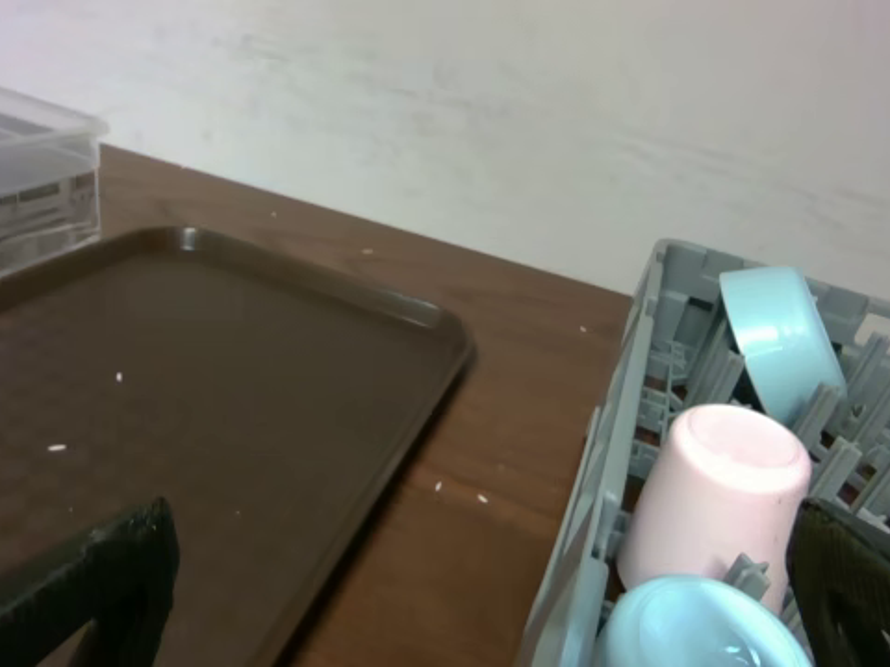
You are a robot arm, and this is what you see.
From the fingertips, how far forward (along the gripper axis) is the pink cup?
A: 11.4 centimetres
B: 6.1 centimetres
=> A
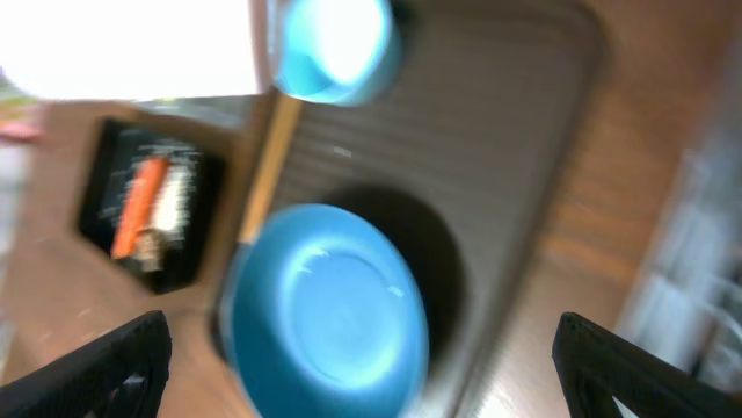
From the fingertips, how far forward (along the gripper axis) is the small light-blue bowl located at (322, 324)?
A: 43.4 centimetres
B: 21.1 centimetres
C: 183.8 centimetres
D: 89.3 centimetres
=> B
